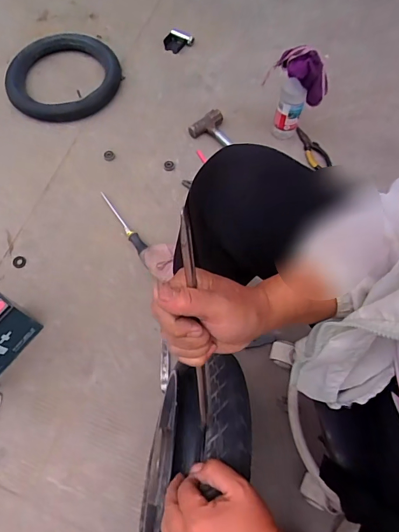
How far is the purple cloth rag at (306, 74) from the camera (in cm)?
85.9
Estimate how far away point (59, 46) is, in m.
1.073
